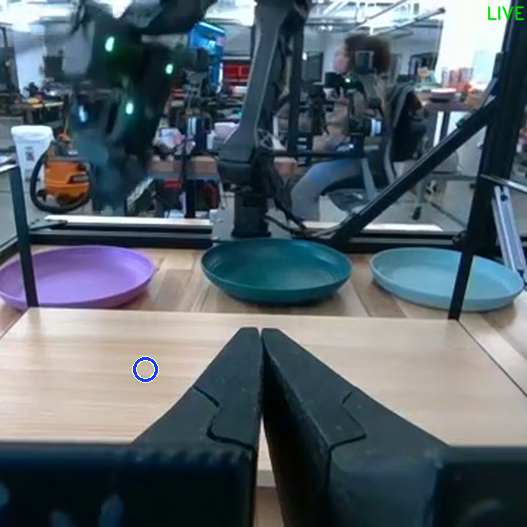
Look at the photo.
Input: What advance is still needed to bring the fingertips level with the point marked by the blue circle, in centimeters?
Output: I'd say 28.0 centimeters.
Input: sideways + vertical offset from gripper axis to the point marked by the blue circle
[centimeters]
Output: Correction is 8.0 centimeters to the left and 18.1 centimeters down.
